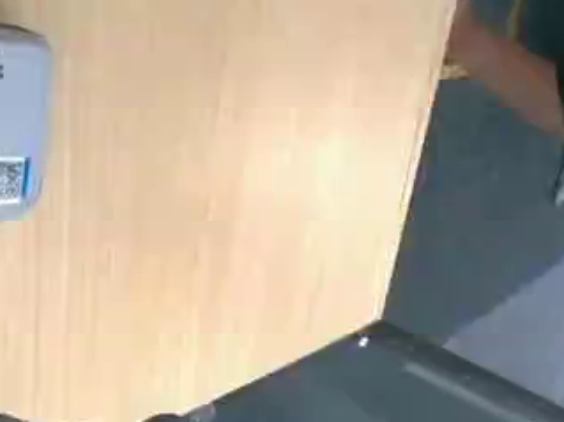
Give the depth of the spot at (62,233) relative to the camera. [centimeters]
40.3 centimeters.

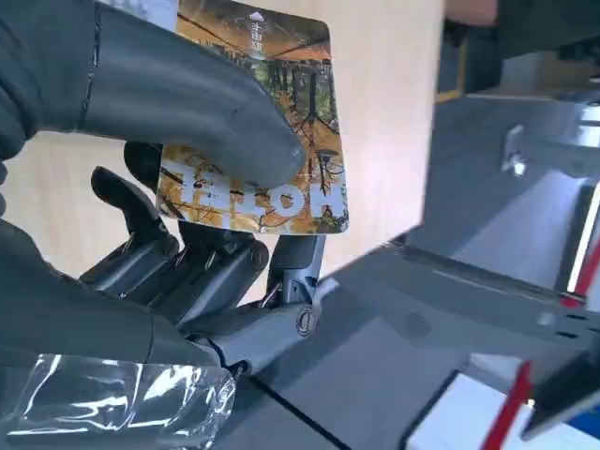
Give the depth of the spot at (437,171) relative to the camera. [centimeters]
249.2 centimeters.

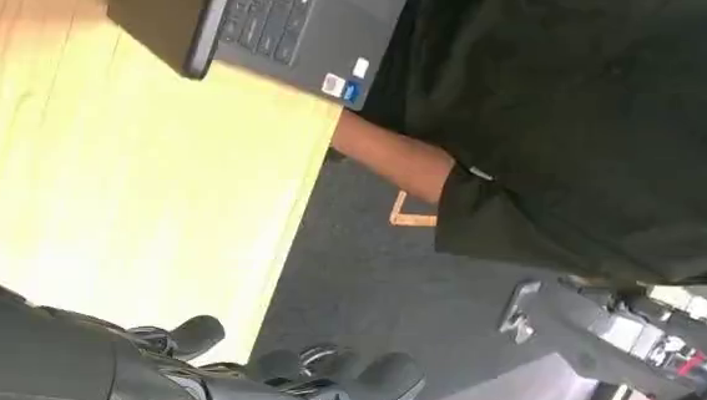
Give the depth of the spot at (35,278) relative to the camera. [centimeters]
35.2 centimeters.

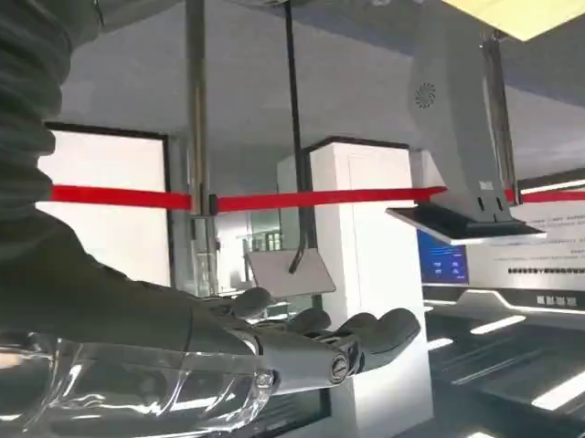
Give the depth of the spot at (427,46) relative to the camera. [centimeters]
140.3 centimeters.

